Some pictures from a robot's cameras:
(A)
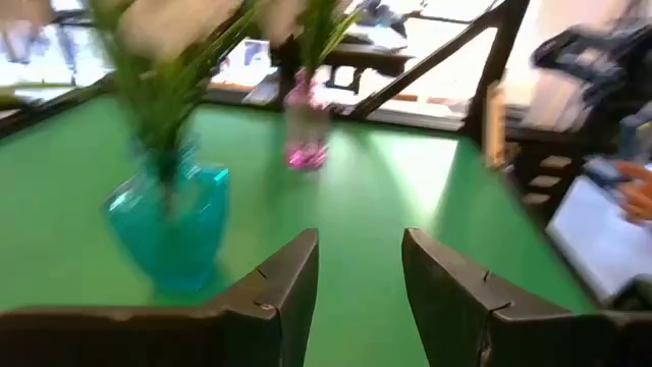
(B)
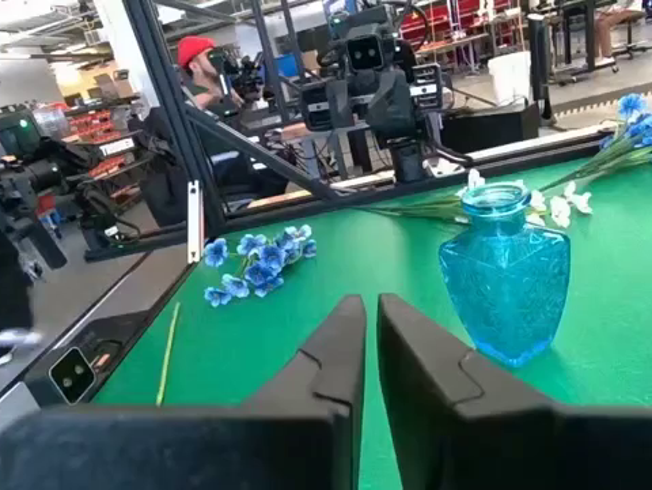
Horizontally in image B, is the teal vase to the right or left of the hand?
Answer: right
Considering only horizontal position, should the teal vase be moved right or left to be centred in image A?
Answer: right
